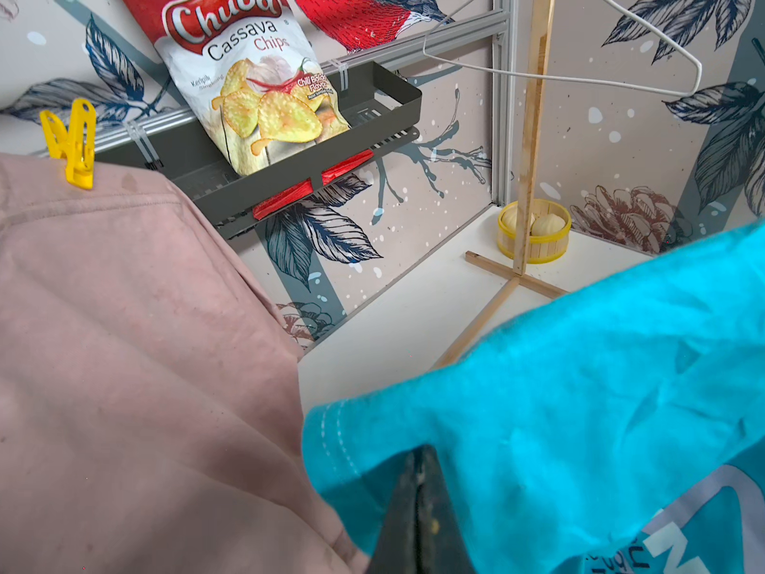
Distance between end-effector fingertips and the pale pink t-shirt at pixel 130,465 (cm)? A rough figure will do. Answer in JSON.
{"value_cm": 18}

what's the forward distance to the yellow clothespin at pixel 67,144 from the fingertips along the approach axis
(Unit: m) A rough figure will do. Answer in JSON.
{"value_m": 0.15}

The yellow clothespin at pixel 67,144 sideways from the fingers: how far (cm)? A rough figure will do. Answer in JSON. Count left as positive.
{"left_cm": 22}

